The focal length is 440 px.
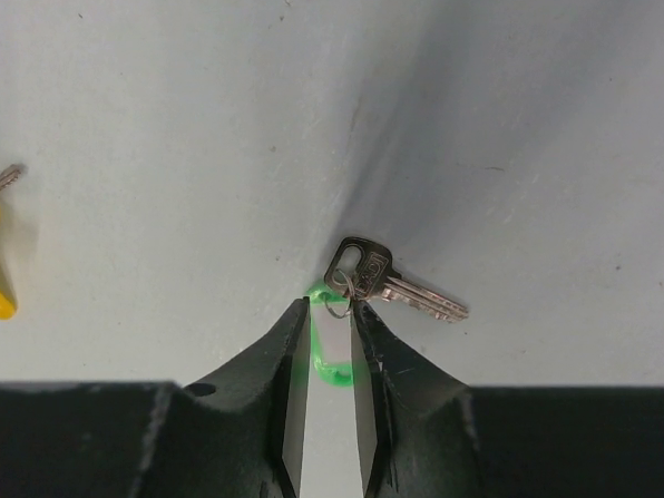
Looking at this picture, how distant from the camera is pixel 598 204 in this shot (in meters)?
0.133

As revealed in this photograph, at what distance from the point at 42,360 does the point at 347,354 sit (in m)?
0.162

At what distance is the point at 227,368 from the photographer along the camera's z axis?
8.8 cm

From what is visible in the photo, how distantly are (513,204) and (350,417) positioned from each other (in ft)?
0.394

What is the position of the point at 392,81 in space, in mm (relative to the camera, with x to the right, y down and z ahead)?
(18, -50, 130)

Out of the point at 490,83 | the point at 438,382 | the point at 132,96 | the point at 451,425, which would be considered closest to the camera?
the point at 451,425

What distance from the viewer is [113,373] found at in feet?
0.710

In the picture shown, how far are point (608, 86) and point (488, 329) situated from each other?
8.7cm

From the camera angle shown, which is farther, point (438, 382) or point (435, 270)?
point (435, 270)

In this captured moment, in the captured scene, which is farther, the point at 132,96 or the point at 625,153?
the point at 132,96

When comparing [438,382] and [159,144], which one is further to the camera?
[159,144]

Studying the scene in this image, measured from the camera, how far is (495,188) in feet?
0.452

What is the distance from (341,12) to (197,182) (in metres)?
0.075

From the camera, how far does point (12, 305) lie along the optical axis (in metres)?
0.206

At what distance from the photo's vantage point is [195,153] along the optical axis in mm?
153

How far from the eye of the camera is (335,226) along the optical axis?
155 millimetres

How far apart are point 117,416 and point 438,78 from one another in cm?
12.3

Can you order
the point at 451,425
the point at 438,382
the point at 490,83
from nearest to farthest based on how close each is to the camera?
the point at 451,425 < the point at 438,382 < the point at 490,83

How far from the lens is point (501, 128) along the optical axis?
0.130 metres

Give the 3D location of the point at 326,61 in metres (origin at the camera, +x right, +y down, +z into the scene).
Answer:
(-0.001, -0.056, 0.132)

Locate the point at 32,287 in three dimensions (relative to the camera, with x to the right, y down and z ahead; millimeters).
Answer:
(-138, 18, 199)

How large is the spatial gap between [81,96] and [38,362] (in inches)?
5.86

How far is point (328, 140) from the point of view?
142 millimetres
